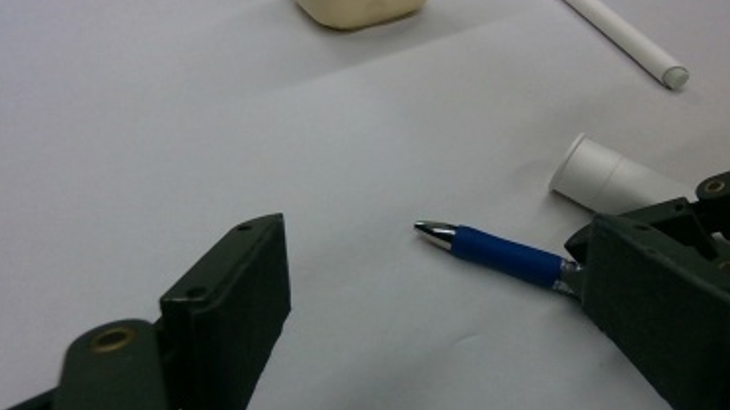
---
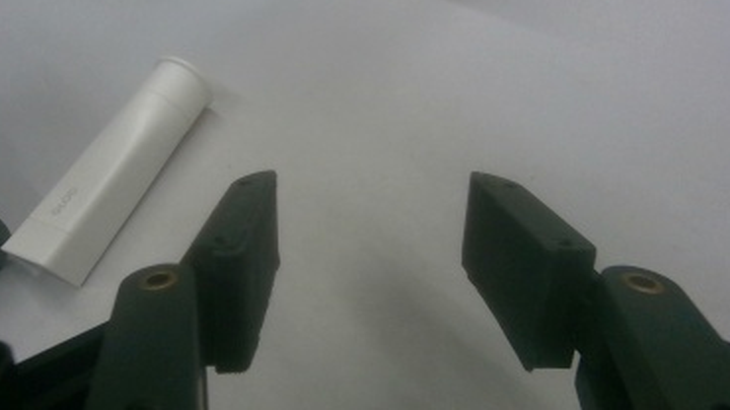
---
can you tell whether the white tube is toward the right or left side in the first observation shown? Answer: right
